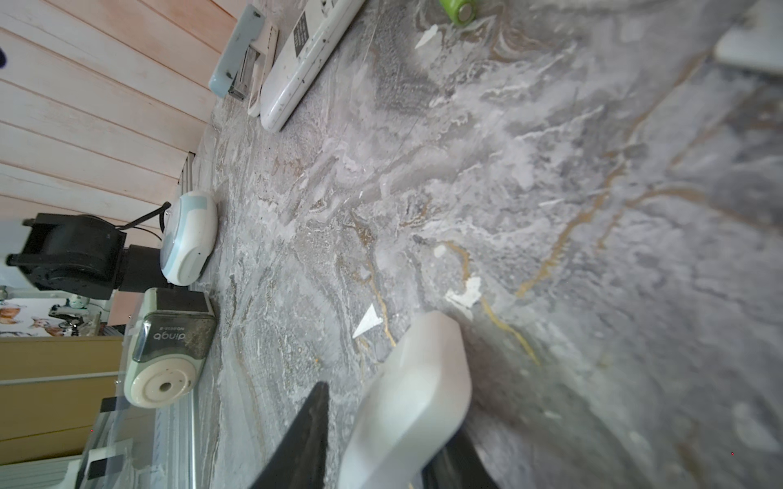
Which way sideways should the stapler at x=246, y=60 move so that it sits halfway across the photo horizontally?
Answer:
Right.
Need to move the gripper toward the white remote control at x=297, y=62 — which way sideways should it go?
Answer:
Left.
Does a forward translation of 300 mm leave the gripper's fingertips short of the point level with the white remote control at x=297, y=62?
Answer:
No.
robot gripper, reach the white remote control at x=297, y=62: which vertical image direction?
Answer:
Up.
